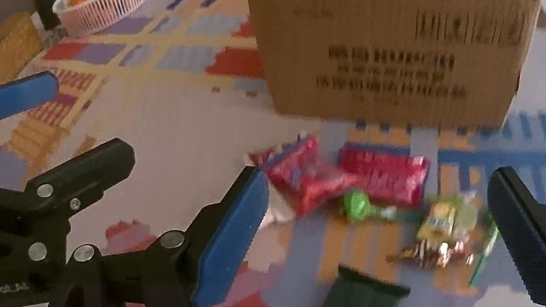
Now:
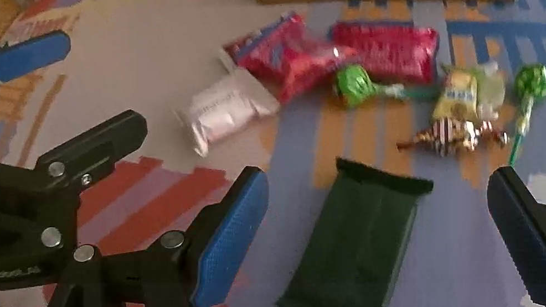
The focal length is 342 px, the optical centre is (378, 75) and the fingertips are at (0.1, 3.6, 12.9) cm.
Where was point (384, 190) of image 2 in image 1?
[373, 290]
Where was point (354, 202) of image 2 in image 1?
[349, 296]
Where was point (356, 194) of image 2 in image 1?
[352, 291]
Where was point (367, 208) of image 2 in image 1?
[359, 302]
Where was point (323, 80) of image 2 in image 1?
[332, 202]
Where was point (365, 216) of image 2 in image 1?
out of view
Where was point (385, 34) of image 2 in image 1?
[385, 163]
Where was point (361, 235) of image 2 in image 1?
out of view
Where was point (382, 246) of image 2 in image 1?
out of view
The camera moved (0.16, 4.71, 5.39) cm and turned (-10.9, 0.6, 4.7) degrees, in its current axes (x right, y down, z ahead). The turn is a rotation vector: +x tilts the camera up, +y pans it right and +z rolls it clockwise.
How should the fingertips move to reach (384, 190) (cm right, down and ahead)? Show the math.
Same point in image 1: (373, 290)
Lens distortion: too large to triangulate
Depth by eye ≈ 16.7 cm
Right of the camera ≈ 0.3 cm
Down from the camera ≈ 5.8 cm
From the fingertips = (right, down, depth) − fingertips = (0.3, 5.8, 16.7) − (0.1, 3.6, 12.9) = (0.2, 2.2, 3.8) cm
Between the fingers? no
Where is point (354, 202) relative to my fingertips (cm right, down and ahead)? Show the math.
Same point in image 1: (349, 296)
Lens distortion: too large to triangulate
Depth by eye ≈ 16.5 cm
Right of the camera ≈ -1.2 cm
Down from the camera ≈ 6.5 cm
From the fingertips = (right, down, depth) − fingertips = (-1.2, 6.5, 16.5) − (0.1, 3.6, 12.9) = (-1.3, 2.9, 3.6) cm
Between the fingers? no
